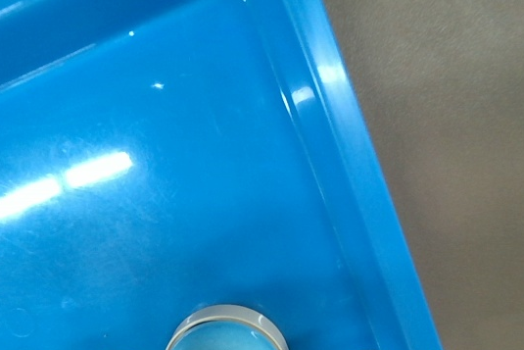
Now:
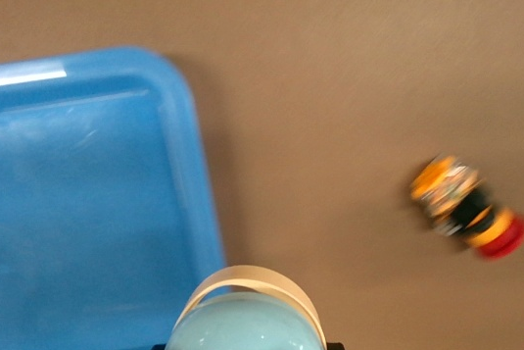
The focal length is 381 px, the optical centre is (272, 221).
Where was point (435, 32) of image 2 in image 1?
out of view
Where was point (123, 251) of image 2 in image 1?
[230, 244]
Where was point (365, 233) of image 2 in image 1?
out of view
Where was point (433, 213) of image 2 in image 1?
out of view
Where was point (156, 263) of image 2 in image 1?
[280, 253]
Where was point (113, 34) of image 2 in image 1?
out of view
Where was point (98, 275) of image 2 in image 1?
[199, 290]
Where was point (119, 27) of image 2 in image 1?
out of view
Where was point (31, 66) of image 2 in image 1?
out of view
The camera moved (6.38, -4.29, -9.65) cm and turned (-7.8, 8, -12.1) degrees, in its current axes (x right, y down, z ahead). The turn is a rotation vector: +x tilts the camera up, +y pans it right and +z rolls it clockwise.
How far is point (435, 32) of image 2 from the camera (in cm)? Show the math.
Same point in image 1: out of view, so can't triangulate
Depth by eye ≈ 24.3 cm
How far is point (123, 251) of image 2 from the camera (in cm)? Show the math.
Same point in image 1: (230, 244)
Lens distortion: small
Corrected for the turn = (230, 244) rotated by (7.8, -8, 12.1) degrees = (177, 177)
Disparity in y = 177 − 251 = -74 px
Pixels from centre = 177 − 221 = -44 px
Depth = (focal length × move down − pixels from centre × move ahead) ÷ disparity = (381 × (-4.29) − (-44) × (-9.65)) ÷ (-74) = (-1634.49 − 424.6) ÷ (-74) = -2059.09 ÷ (-74) = 27.8 cm
